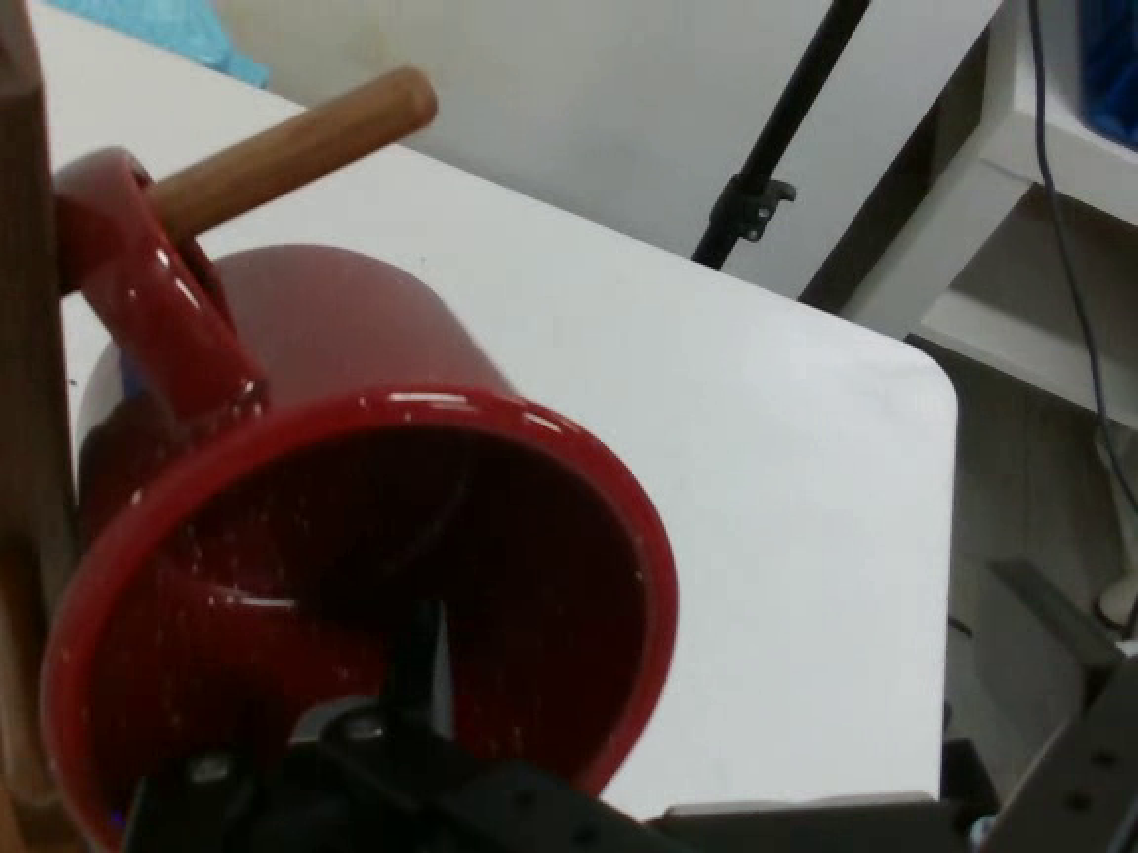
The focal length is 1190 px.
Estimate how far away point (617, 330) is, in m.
0.575
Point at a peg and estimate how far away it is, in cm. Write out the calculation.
Location: (291, 149)
Opposite edges: (158, 217), (431, 88)
Apparent size = √((431 − 158)² + (217 − 88)²) = 302 px
True size ≈ 4.4 cm
Distance from the camera = focal length × true size / apparent size = 1190 × 4.4 / 302 = 17.3 cm
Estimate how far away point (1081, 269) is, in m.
1.228
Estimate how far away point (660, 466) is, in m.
0.535
